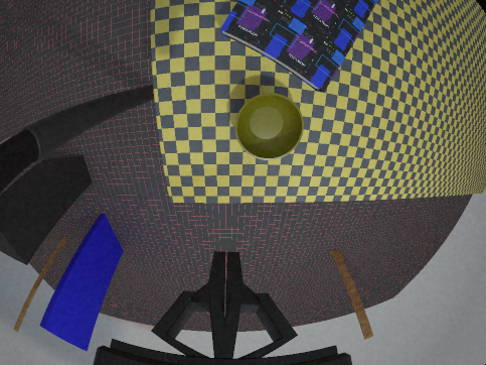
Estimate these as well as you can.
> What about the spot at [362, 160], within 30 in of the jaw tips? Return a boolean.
true
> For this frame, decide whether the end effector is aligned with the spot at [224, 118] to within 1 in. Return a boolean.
false
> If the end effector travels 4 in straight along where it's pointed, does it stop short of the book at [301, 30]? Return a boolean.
true
